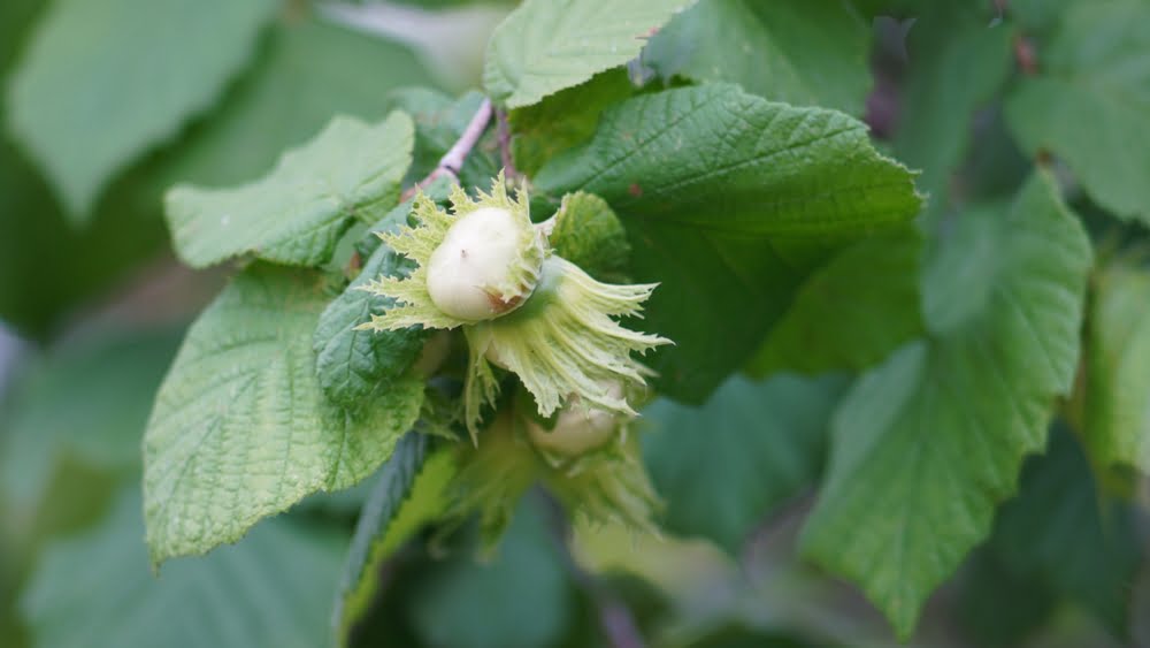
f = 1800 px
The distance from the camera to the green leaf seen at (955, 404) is 32 cm.
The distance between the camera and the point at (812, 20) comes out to 30 cm.
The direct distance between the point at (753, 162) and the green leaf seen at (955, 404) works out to 8 cm.
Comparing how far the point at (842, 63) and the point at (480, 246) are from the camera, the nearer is the point at (480, 246).
